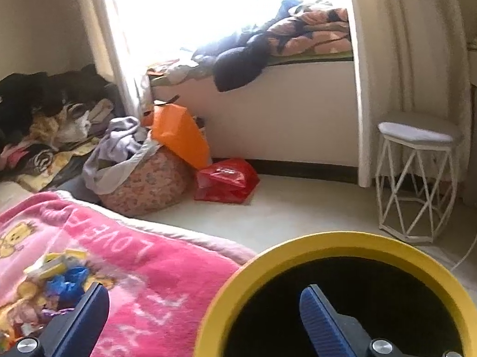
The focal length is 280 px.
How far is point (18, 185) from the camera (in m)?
1.34
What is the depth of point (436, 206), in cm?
86.1
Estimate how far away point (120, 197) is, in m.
1.56
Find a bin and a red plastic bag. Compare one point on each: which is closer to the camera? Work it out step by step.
Bin: at (254, 355), depth: about 24.5 cm
Red plastic bag: at (228, 181), depth: about 152.5 cm
Compare the depths: 24.5 < 152.5
Answer: bin
